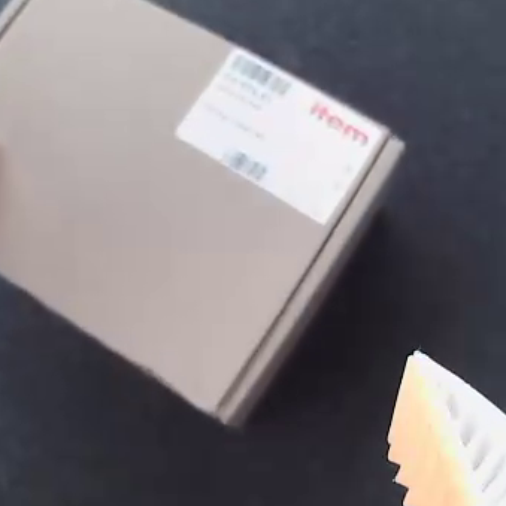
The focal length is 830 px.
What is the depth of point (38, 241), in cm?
31.3
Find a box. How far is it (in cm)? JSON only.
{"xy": [178, 194], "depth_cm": 30.6}
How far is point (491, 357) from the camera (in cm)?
36.2
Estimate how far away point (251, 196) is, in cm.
30.0
